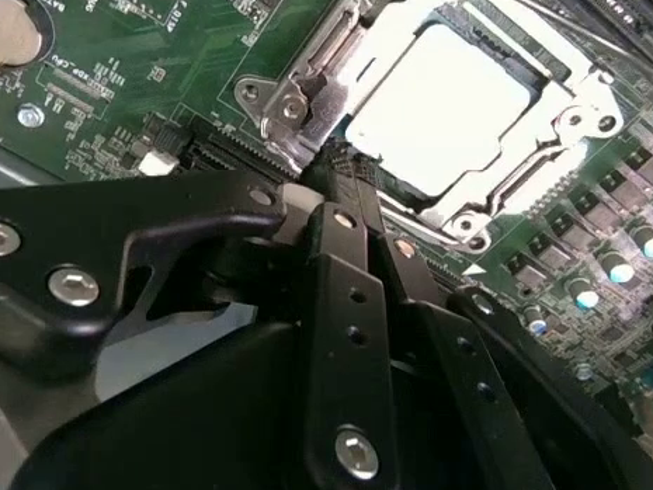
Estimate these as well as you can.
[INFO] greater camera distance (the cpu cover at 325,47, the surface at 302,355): the cpu cover at 325,47
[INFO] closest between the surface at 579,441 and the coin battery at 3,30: the surface at 579,441
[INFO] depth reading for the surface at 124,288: 0.074 m
